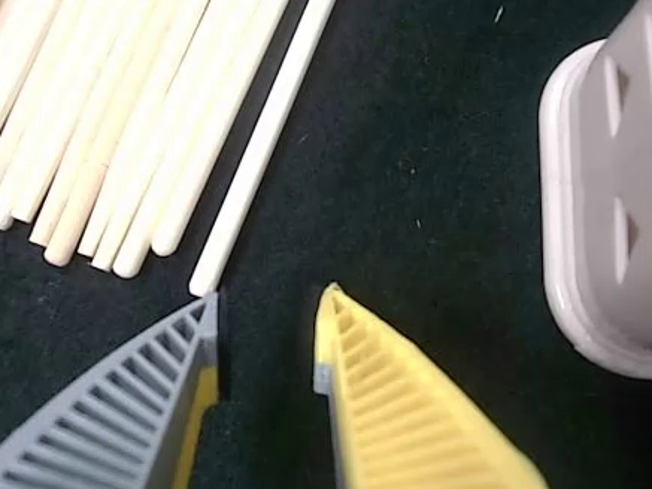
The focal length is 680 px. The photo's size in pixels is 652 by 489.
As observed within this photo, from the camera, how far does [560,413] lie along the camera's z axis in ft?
0.482

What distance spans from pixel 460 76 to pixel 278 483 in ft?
0.320

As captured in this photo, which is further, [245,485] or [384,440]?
[245,485]

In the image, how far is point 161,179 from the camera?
14.9 centimetres

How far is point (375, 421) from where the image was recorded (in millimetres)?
110

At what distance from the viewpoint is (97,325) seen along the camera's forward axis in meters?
0.146

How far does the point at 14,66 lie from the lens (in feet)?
0.500

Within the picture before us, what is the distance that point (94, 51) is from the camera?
0.503 feet

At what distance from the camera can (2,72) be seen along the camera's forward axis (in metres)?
0.152

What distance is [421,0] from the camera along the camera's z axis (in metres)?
0.159

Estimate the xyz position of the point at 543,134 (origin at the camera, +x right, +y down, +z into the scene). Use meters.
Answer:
(0.048, -0.024, 0.154)

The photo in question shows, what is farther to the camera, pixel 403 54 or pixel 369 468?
pixel 403 54

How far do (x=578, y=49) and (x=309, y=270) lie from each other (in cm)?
7.9

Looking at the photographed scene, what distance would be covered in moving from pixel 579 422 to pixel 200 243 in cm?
8.7

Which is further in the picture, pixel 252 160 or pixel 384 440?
pixel 252 160

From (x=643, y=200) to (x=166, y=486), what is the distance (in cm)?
8.6

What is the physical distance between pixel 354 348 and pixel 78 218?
68 mm

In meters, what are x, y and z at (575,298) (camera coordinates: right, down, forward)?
(0.050, 0.011, 0.145)

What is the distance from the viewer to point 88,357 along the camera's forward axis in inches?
5.70

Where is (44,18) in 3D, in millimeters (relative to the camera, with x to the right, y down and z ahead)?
(-67, -54, 154)

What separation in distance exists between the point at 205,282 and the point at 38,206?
43 millimetres
